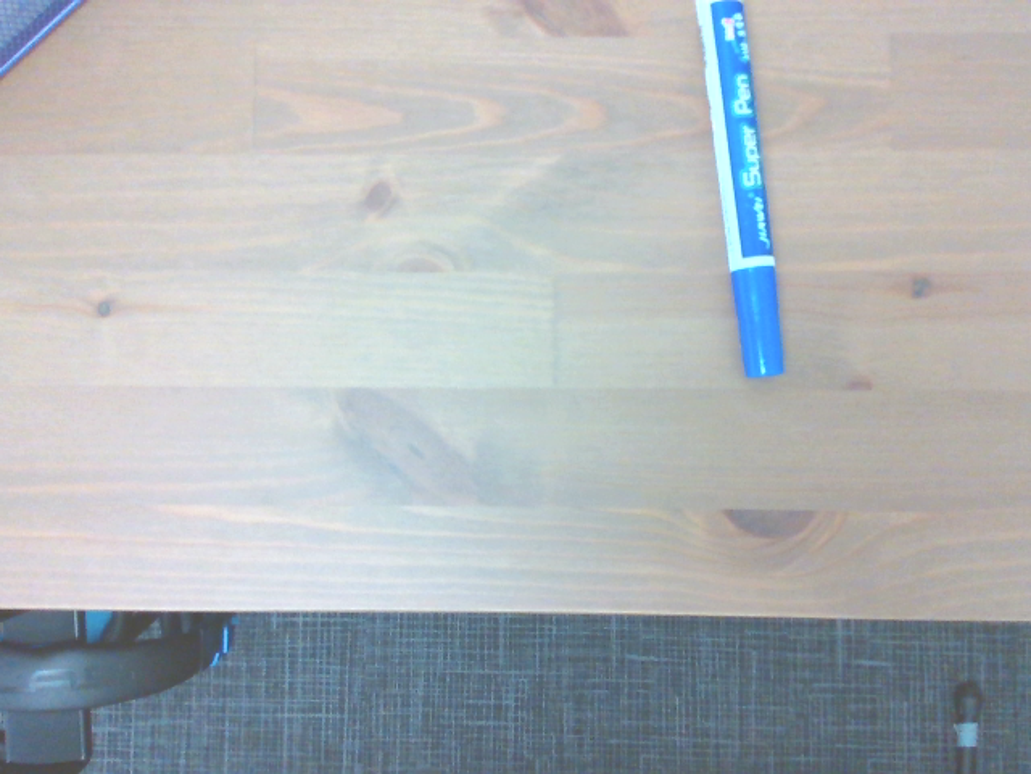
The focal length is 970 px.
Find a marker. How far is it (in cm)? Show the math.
Position in the image: (725, 36)
Endpoints: (721, 190), (764, 184)
Size in the image = √((764 − 721)² + (190 − 184)²) = 43 px
Physical size ≈ 1.5 cm
Depth = focal length × physical size / size in the image = 970 × 1.5 / 43 = 33.8 cm
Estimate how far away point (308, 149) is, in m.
0.38
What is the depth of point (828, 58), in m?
0.38
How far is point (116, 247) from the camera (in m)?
0.38
